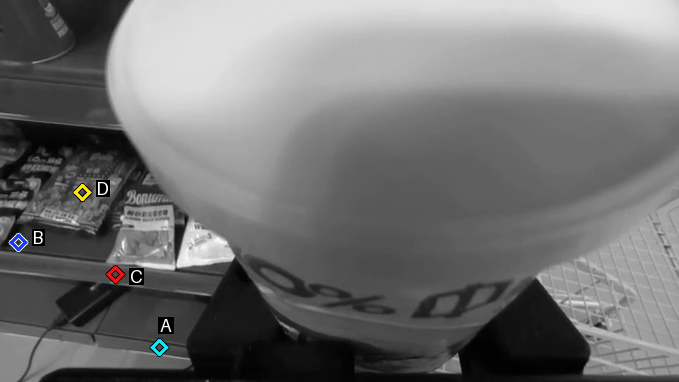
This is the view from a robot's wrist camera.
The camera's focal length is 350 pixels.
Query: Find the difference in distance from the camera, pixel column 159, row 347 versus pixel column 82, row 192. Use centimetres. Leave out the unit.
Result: 25.6
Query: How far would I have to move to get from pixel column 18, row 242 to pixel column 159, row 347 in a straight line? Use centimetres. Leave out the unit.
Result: 45.4
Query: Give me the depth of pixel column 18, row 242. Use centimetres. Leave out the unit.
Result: 66.4
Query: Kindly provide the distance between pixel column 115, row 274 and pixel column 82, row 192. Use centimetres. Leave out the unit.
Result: 18.5
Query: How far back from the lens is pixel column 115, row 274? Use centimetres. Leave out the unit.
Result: 65.3
